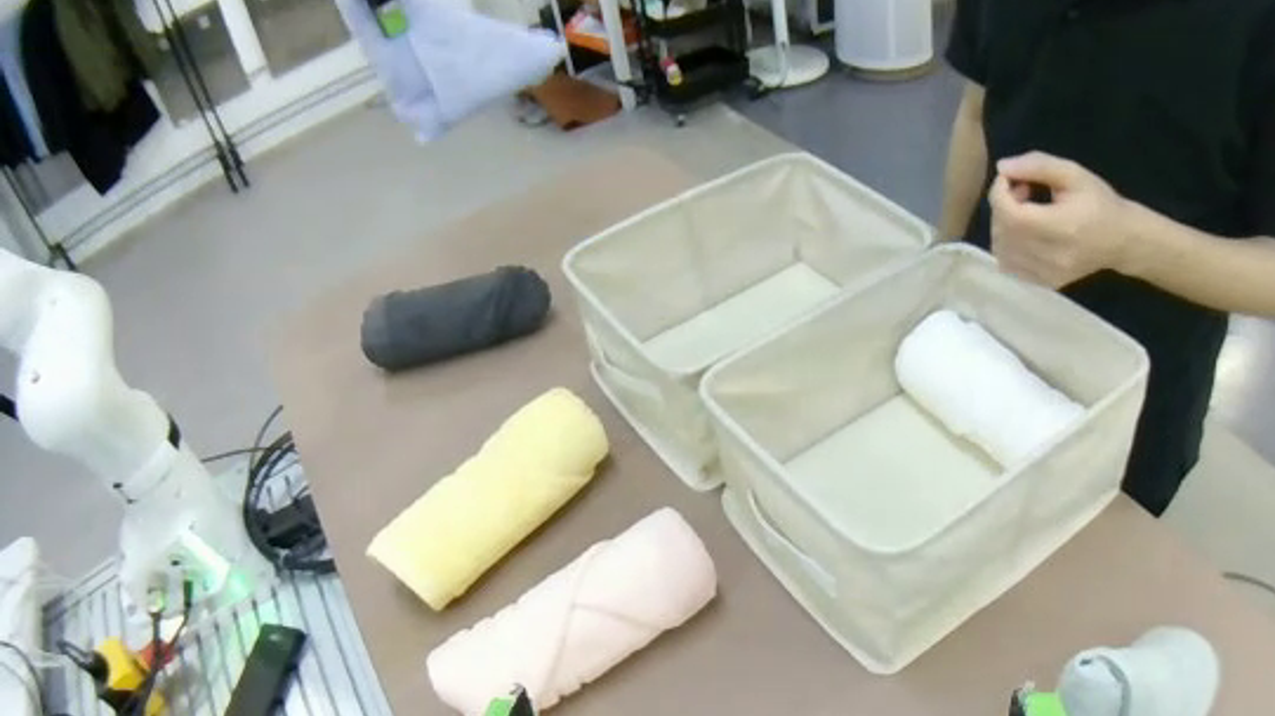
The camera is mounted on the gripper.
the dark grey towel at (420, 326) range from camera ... 85 cm.
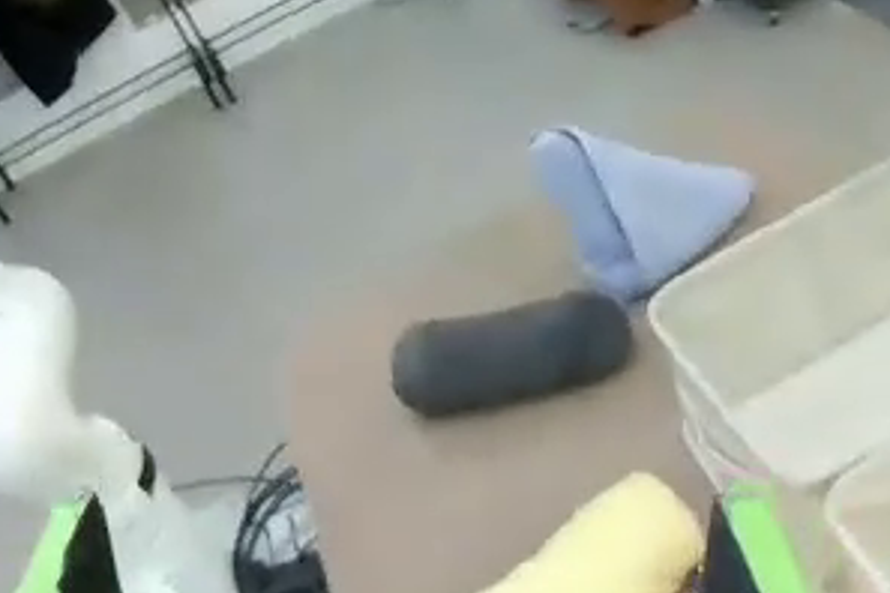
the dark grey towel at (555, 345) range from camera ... 90 cm.
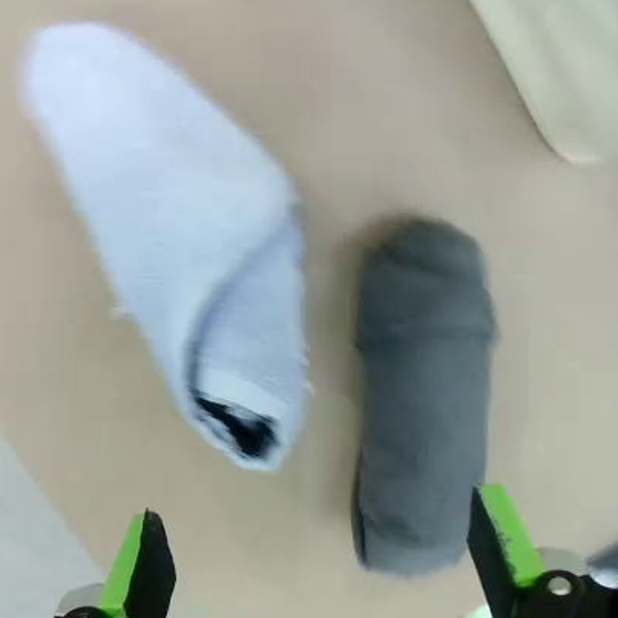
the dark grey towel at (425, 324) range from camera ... 26 cm.
